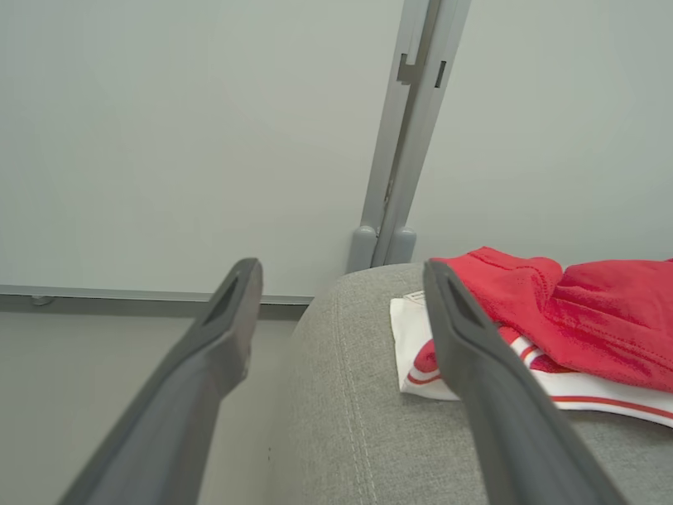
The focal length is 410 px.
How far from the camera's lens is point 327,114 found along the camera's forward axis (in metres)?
0.587

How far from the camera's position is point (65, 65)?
51.7 centimetres

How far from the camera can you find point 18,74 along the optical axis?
514mm

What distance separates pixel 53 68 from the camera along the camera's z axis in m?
0.516

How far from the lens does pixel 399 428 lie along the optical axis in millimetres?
251

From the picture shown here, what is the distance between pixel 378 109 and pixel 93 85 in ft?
1.266

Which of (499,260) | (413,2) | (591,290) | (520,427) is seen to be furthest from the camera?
(413,2)

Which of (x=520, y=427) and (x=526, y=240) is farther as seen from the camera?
(x=526, y=240)

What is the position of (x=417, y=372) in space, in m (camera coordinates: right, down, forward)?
(0.048, 0.072, 0.240)

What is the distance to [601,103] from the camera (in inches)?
23.98

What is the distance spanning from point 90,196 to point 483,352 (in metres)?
0.676

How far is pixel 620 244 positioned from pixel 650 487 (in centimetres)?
66.7

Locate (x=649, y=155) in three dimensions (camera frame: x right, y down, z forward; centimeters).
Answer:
(50.9, -15.9, 66.1)

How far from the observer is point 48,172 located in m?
0.583

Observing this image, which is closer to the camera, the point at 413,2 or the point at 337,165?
the point at 413,2

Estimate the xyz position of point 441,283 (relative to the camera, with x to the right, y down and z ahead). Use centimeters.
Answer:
(2.5, 0.7, 9.6)

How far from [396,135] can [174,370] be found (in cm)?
58.8

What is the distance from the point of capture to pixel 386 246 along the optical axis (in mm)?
708

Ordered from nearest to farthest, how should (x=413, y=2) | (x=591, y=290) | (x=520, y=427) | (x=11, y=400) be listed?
1. (x=520, y=427)
2. (x=591, y=290)
3. (x=413, y=2)
4. (x=11, y=400)

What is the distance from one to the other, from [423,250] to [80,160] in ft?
1.834

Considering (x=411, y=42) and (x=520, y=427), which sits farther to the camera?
(x=411, y=42)

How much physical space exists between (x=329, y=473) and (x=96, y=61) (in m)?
0.561

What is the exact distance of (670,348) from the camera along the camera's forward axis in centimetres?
22.5
